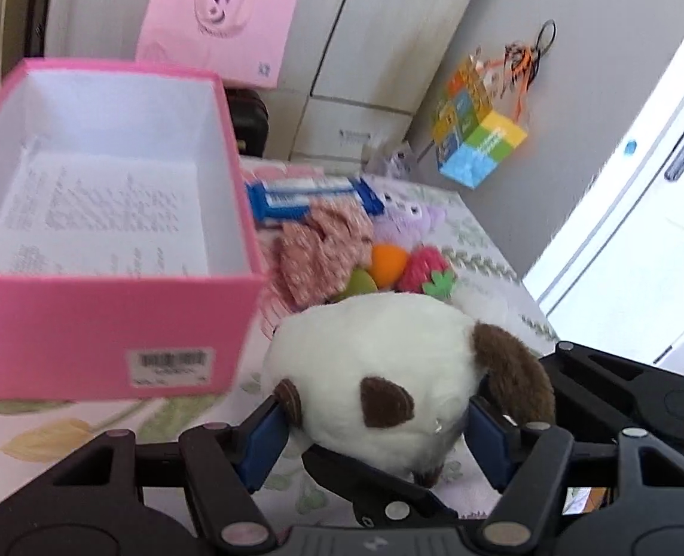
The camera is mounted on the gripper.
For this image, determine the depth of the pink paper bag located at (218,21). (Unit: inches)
31.4
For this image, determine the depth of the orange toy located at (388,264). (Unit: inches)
15.6
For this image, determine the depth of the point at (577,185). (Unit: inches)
30.0
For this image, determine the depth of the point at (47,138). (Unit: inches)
14.5
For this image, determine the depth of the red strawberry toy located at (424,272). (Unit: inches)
15.4
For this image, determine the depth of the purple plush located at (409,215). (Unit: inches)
18.1
